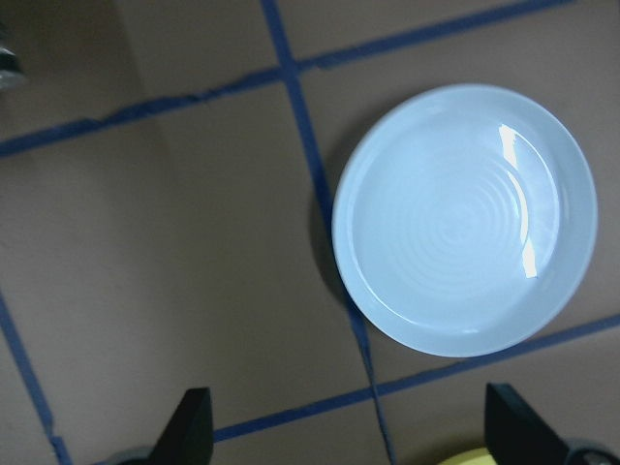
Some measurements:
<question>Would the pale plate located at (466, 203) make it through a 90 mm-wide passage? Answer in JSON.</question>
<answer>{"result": false}</answer>
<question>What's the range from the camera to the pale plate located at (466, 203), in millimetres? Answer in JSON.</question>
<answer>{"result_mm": 321}</answer>
